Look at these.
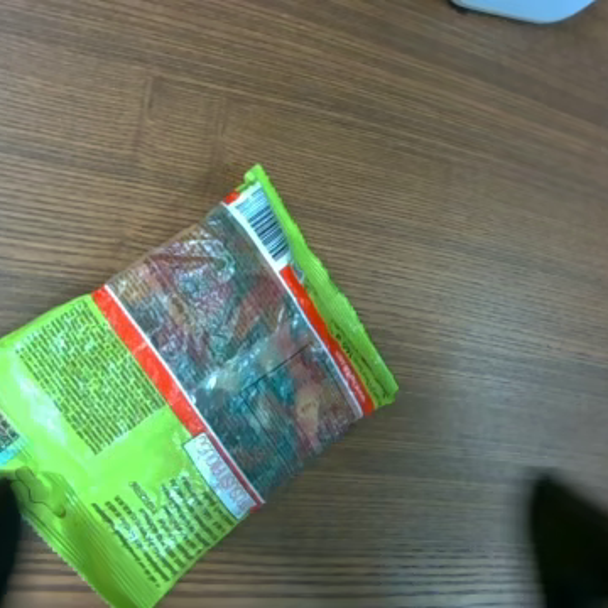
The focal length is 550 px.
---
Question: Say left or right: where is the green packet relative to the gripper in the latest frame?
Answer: Left.

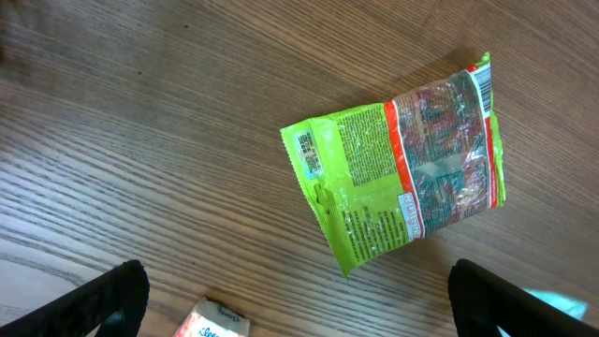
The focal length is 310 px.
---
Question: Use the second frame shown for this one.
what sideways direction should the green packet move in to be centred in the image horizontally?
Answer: Left.

